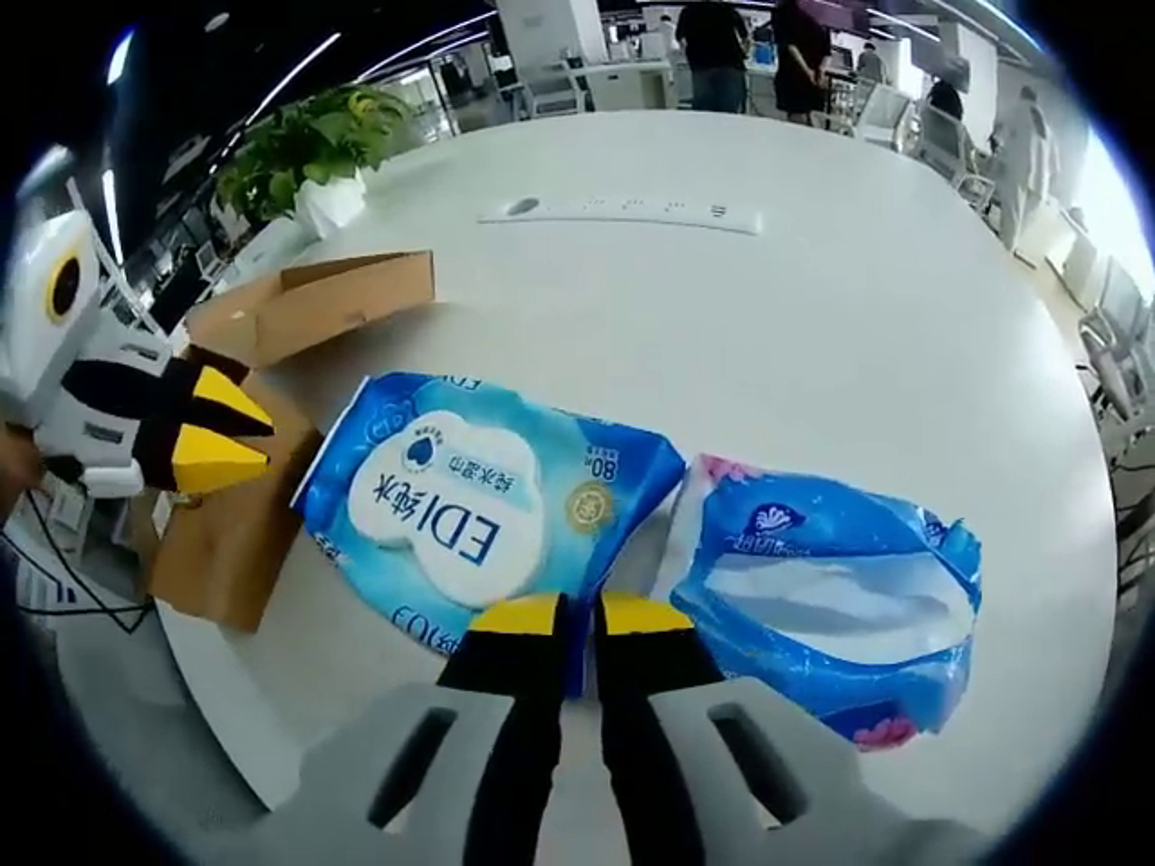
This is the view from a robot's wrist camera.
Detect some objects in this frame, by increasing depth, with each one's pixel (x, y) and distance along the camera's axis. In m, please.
blue tissue package: [441, 500], 0.148 m
white power strip: [715, 215], 0.297 m

